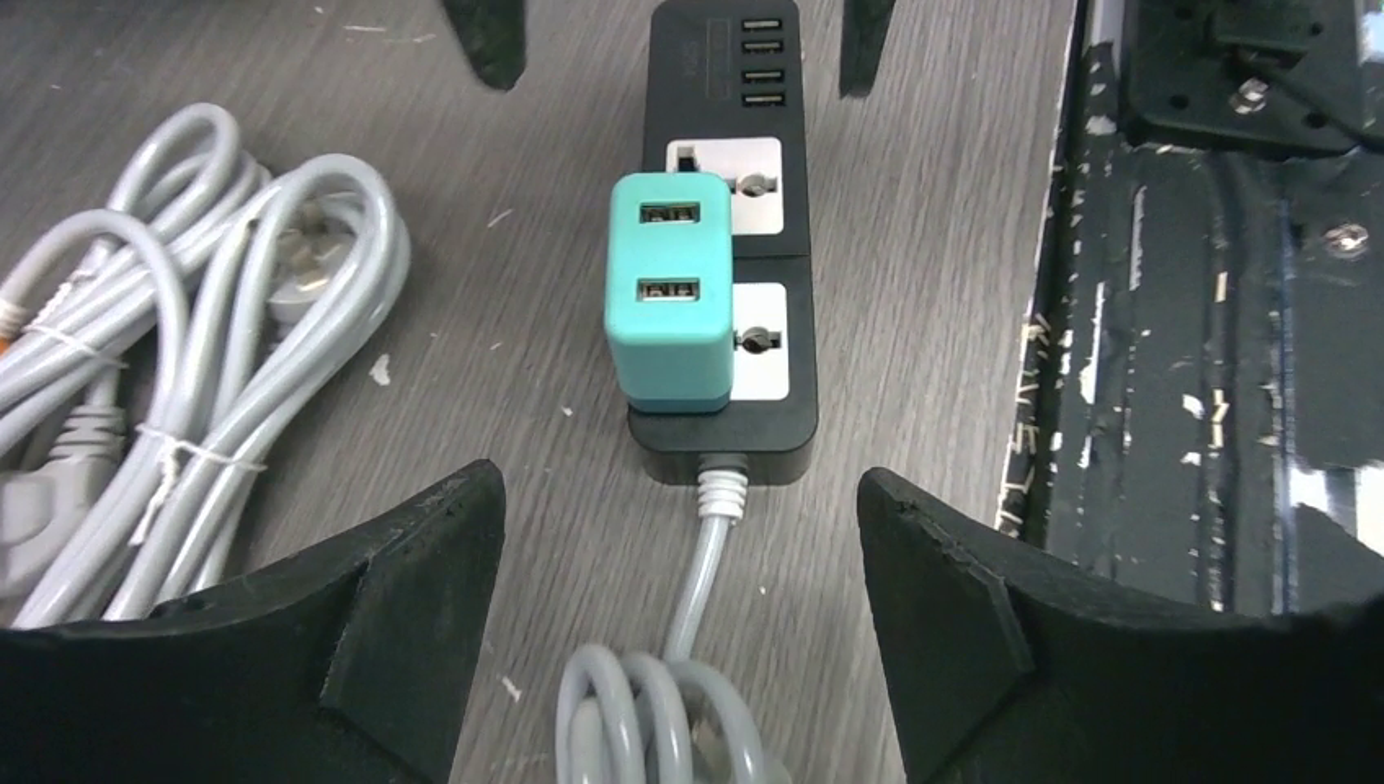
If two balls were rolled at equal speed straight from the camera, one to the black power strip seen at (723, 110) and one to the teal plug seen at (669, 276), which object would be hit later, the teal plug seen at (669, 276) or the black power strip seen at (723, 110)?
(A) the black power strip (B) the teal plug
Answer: A
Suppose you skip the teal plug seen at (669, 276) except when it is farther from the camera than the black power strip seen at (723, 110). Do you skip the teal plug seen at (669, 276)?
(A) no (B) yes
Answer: B
